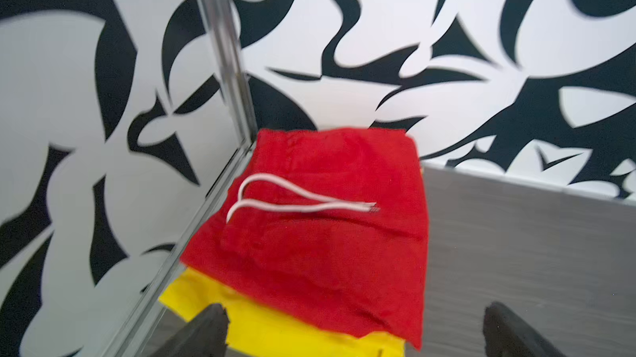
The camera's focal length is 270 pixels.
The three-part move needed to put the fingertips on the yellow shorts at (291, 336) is 2 inches left, 8 inches down and 5 inches forward.
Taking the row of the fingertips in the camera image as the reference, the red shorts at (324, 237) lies above it.
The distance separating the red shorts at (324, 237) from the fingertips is 10 inches.
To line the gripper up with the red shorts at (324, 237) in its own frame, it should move 1 inch left and 5 inches down.
